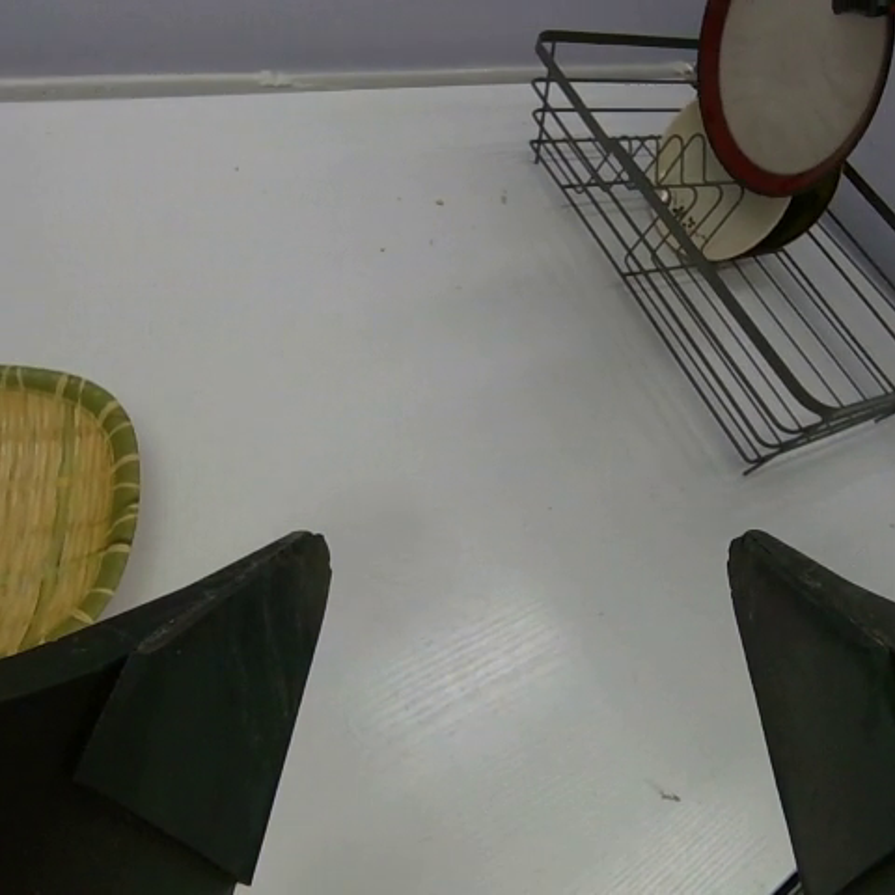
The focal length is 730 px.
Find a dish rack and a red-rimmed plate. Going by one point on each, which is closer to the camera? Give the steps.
Dish rack: at (798, 344), depth ≈ 67.3 cm
Red-rimmed plate: at (789, 69), depth ≈ 53.2 cm
Compare the depths: 53.2 < 67.3
Closer to the camera: red-rimmed plate
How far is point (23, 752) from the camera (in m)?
0.064
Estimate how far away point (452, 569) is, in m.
0.439
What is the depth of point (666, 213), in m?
0.528
